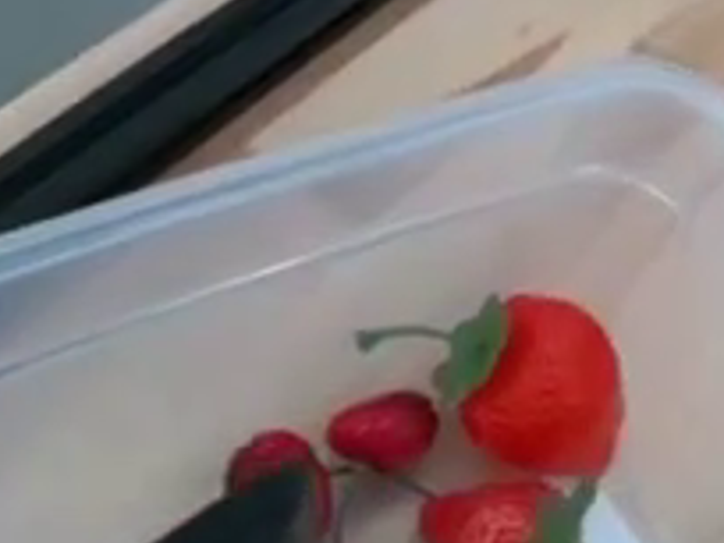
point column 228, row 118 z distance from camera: 33 centimeters
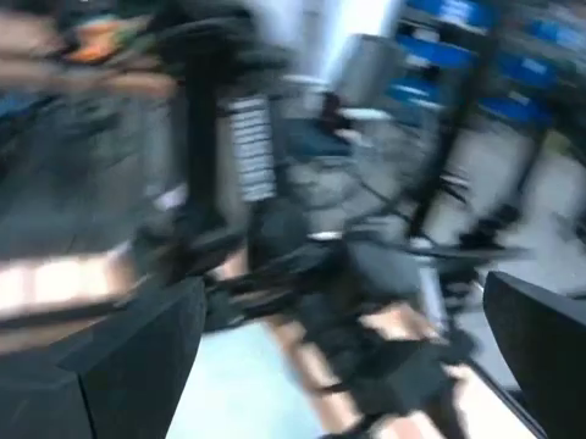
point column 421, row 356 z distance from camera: 30 centimeters
